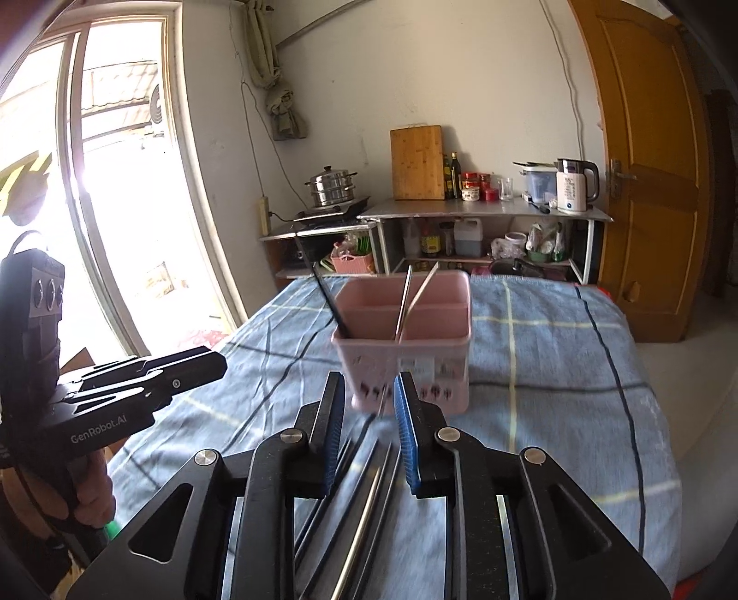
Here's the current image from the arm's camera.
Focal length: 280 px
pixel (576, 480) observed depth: 7 in
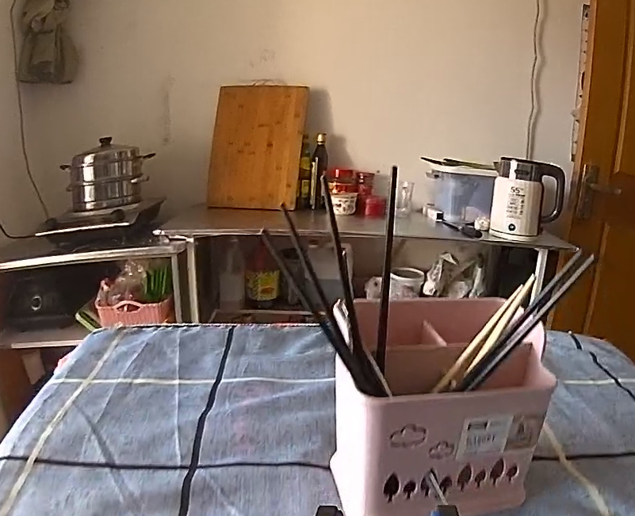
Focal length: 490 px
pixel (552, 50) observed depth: 63 in
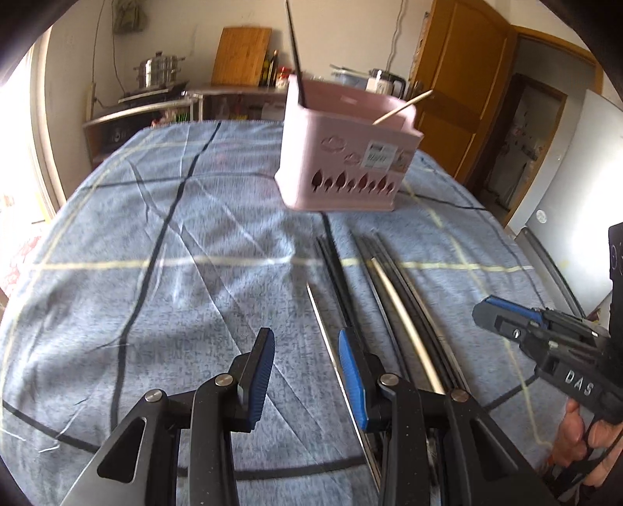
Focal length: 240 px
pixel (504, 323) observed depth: 5 in
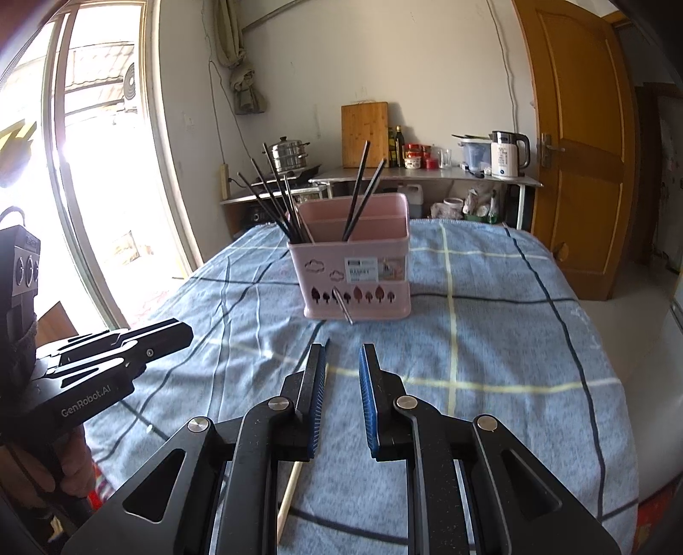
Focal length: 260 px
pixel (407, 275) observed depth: 12 in
